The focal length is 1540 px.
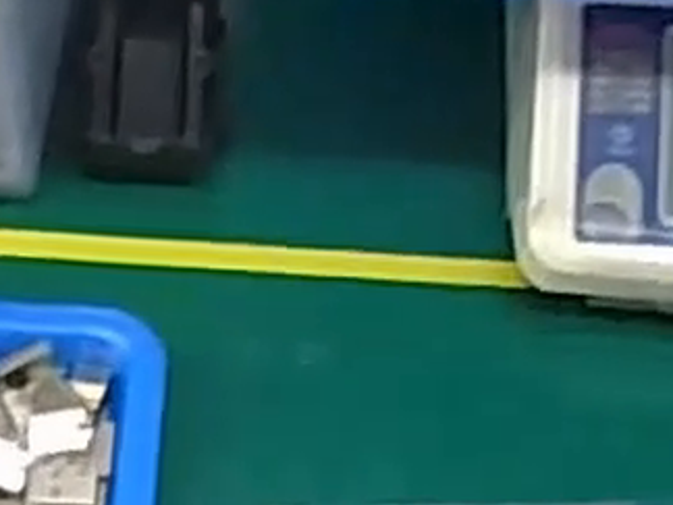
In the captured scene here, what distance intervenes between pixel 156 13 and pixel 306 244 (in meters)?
0.111

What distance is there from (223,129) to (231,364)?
0.095m

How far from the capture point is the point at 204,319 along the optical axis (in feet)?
1.671

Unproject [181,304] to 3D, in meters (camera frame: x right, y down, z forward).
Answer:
(-0.051, 0.017, 0.511)

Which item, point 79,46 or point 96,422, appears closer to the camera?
point 96,422

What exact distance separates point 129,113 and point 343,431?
138mm

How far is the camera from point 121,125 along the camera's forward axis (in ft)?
1.769

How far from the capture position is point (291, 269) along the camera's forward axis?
1.732ft

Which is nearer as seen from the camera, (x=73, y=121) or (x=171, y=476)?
(x=171, y=476)

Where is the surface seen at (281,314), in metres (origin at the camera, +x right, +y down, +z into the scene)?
(-0.018, 0.021, 0.517)

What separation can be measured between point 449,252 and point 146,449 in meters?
0.138

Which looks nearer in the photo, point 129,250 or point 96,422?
point 96,422

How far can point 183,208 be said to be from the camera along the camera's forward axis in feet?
1.756

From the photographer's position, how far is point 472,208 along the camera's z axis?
0.534 meters

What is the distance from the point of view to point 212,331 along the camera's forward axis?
50.6cm

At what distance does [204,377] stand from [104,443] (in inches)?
2.06

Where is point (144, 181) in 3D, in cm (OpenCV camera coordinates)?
(-6.8, -2.5, 54.1)

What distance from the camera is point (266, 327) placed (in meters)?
0.512

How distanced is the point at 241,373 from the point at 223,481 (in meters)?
0.042

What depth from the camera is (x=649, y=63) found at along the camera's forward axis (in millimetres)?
495

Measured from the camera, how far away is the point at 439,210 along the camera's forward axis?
1.758 feet
